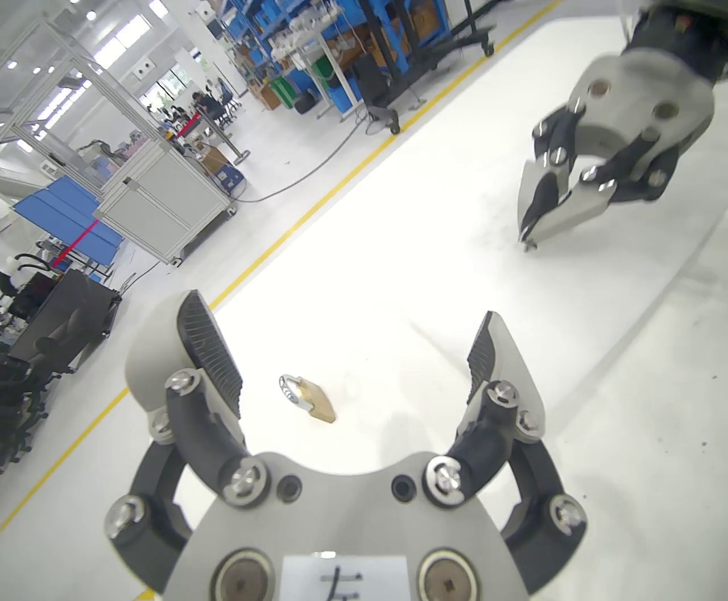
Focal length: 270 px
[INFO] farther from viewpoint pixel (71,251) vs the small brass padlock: pixel (71,251)
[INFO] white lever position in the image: Not visible
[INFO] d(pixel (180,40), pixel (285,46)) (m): 4.89
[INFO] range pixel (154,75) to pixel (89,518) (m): 7.40
